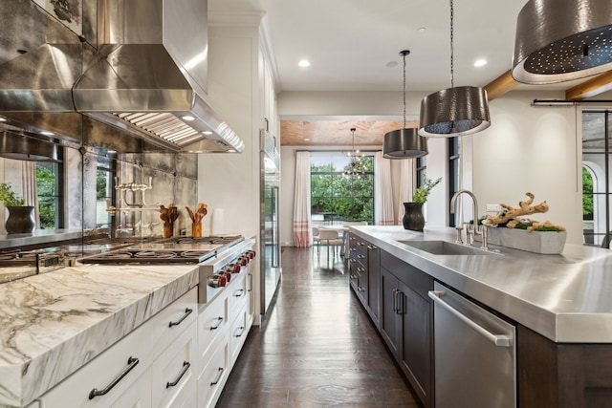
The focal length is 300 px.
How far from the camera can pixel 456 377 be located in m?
1.26

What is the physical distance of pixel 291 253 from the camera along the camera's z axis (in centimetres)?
782

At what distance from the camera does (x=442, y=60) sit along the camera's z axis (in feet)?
13.2

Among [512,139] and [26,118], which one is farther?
[512,139]

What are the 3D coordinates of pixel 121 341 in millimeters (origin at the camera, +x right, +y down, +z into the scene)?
(-515, 385, 848)

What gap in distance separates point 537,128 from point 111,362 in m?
6.18

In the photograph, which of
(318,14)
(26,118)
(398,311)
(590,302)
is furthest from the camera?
(318,14)

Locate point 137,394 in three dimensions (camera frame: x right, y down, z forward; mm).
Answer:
(-514, 579, 922)

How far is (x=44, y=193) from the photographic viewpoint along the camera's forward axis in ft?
4.33

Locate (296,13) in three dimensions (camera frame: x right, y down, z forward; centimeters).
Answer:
(-9, -190, 303)

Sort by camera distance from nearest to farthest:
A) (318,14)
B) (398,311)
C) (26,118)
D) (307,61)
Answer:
1. (26,118)
2. (398,311)
3. (318,14)
4. (307,61)

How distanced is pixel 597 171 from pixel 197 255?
6538 millimetres

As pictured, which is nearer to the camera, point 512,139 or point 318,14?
point 318,14

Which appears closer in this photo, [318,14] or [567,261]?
[567,261]

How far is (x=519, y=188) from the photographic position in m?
4.91

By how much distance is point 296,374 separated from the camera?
2141 millimetres

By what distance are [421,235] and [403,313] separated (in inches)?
46.3

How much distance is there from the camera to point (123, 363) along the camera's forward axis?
857mm

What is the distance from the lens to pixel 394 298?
7.01ft

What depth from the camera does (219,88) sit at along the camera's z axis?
299 cm

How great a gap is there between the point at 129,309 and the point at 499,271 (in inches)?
53.6

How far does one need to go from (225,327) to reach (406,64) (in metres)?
3.99

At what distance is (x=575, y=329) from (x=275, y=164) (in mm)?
3594
